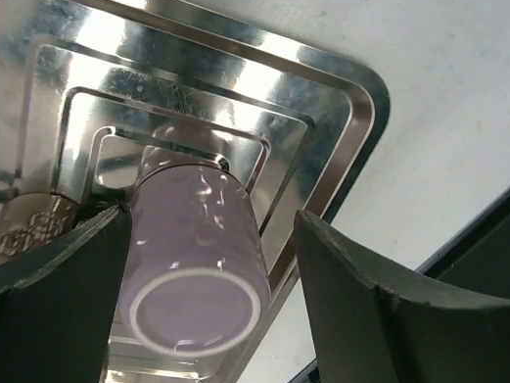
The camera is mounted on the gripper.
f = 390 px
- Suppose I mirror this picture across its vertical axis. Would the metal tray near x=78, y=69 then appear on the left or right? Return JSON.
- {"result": "right"}
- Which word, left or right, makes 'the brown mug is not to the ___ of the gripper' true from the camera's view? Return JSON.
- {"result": "right"}
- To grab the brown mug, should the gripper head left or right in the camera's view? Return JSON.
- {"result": "left"}
